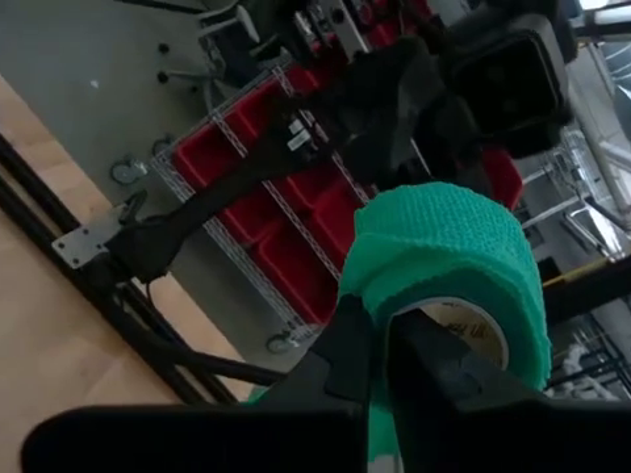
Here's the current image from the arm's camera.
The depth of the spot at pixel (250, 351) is 2.15 metres.
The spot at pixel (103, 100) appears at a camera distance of 2.24 metres.
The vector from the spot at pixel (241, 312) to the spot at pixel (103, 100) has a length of 1.31 metres.
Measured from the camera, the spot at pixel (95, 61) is 2.36 metres away.
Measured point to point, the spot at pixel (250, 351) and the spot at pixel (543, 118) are 2.08 metres apart.
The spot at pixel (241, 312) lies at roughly 2.25 metres from the camera.
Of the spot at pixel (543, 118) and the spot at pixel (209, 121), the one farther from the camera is the spot at pixel (209, 121).
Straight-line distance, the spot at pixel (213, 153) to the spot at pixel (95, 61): 0.97 metres.
